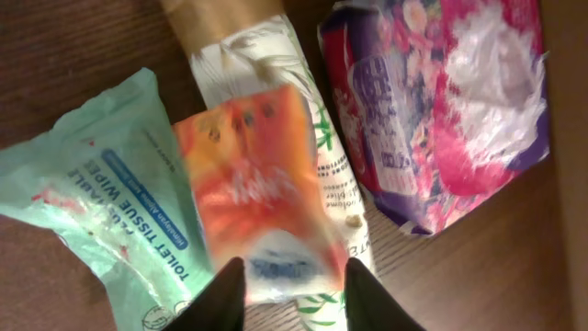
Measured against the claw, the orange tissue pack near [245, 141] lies left.
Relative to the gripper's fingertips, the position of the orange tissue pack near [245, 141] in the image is higher.
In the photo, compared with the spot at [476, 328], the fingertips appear higher.
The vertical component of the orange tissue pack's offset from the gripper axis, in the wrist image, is 3.6 cm up.
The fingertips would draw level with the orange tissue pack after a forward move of 2.3 cm.
